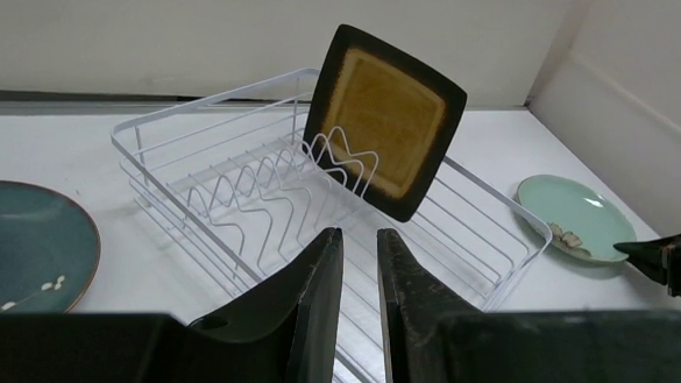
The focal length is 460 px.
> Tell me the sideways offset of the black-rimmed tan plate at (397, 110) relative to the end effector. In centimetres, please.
Just about 3.3 cm right.
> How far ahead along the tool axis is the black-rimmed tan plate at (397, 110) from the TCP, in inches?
The black-rimmed tan plate at (397, 110): 13.0 in.
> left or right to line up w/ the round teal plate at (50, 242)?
Left, that's it.
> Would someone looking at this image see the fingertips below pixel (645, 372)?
No.
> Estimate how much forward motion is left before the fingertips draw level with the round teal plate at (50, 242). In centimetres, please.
15.4 cm ahead.
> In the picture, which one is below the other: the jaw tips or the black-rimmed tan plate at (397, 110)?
The jaw tips appear below the black-rimmed tan plate at (397, 110) in the picture.
